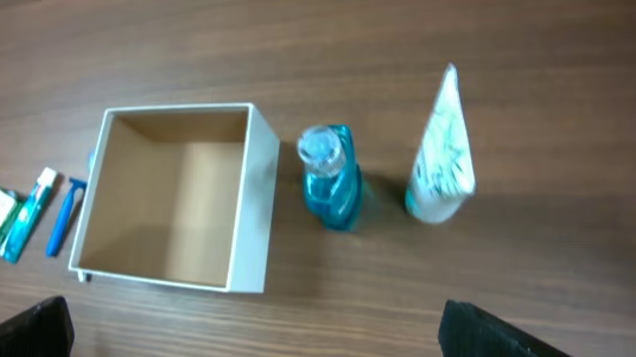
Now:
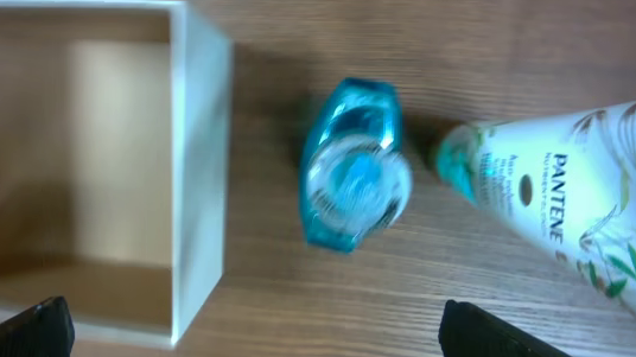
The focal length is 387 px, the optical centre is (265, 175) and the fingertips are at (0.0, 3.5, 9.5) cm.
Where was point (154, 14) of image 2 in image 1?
[239, 111]
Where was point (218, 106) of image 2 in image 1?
[270, 169]
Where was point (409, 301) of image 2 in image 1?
[402, 316]
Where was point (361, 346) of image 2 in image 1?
[368, 356]
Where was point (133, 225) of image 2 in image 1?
[206, 254]
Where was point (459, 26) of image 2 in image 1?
[414, 126]
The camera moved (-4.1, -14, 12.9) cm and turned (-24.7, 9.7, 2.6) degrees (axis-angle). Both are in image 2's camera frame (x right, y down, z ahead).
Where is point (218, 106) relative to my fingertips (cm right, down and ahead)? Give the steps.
Same point in image 1: (270, 169)
Lens distortion: small
Corrected for the turn = (270, 169) rotated by (24.7, -9.7, -2.6) degrees = (195, -11)
Parallax in y = -11 − 106 = -117 px
Pixels from centre = -11 − 175 = -186 px
Depth = (focal length × move down − pixels from centre × move ahead) ÷ parallax = (387 × (-14) − (-186) × 12.9) ÷ (-117) = (-5418 − (-2399.4)) ÷ (-117) = -3018.6 ÷ (-117) = 25.8 cm
Right of the camera = (x − centre x) × depth ÷ focal length = (218 − 265) × 25.8 ÷ 387 = -3.1 cm
Down from the camera = (y − centre y) × depth ÷ focal length = (106 − 175) × 25.8 ÷ 387 = -4.6 cm
From the fingertips = (right, down, depth) − fingertips = (-3.1, -4.6, 25.8) − (0.0, 3.5, 9.5) = (-3.1, -8.1, 16.3) cm
Between the fingers? no
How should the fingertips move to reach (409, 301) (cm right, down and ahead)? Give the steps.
Same point in image 1: (402, 316)
Lens distortion: small
Corrected for the turn = (402, 316) rotated by (24.7, -9.7, -2.6) degrees = (328, 137)
Parallax in y = 137 − 301 = -164 px
Pixels from centre = 137 − 175 = -38 px
Depth = (focal length × move down − pixels from centre × move ahead) ÷ parallax = (387 × (-14) − (-38) × 12.9) ÷ (-164) = (-5418 − (-490.2)) ÷ (-164) = -4927.8 ÷ (-164) = 30.0 cm
Right of the camera = (x − centre x) × depth ÷ focal length = (409 − 265) × 30.0 ÷ 387 = 11.2 cm
Down from the camera = (y − centre y) × depth ÷ focal length = (301 − 175) × 30.0 ÷ 387 = 9.8 cm
From the fingertips = (right, down, depth) − fingertips = (11.2, 9.8, 30.0) − (0.0, 3.5, 9.5) = (11.2, 6.3, 20.5) cm
Between the fingers? no
